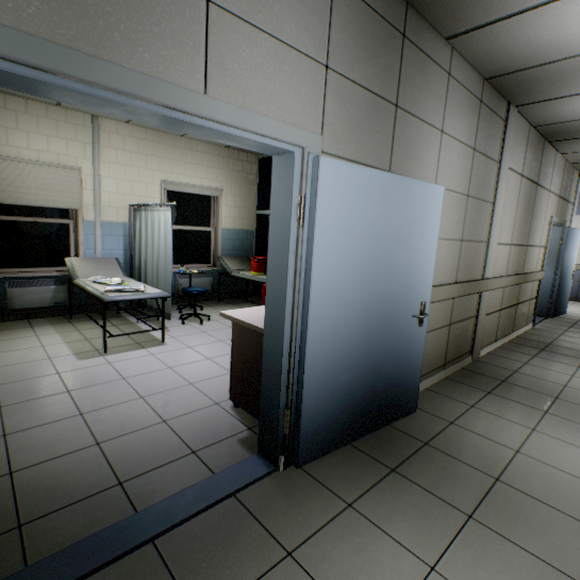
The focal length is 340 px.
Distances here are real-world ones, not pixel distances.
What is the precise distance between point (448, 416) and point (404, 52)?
3090 mm

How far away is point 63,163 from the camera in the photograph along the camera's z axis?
207 inches

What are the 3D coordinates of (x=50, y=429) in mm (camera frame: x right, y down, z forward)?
(-1842, 1069, 2573)

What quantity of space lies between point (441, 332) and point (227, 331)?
3.06 m

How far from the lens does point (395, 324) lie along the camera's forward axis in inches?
109

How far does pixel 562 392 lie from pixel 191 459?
13.4ft

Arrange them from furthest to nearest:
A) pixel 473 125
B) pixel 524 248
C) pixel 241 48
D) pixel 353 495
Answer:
pixel 524 248, pixel 473 125, pixel 353 495, pixel 241 48

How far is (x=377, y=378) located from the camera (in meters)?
2.73

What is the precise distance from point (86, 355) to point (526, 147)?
21.5 ft

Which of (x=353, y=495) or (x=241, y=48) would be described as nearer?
(x=241, y=48)

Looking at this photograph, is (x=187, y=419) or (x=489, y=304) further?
(x=489, y=304)

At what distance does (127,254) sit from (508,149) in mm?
6131

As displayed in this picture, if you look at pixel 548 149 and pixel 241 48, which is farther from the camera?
pixel 548 149

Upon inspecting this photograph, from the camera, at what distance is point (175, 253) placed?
273 inches

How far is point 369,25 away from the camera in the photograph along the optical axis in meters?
2.24

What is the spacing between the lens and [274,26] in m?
1.74

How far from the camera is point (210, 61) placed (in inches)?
60.4

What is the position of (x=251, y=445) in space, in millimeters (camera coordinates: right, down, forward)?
(-293, 1168, 2577)

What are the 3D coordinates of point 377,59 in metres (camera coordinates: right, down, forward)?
(0.60, -1.60, 2.35)

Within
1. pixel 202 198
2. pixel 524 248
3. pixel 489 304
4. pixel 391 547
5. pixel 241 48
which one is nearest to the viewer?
pixel 241 48

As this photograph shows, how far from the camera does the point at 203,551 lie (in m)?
1.71

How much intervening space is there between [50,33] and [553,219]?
823 cm

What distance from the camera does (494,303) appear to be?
5122mm
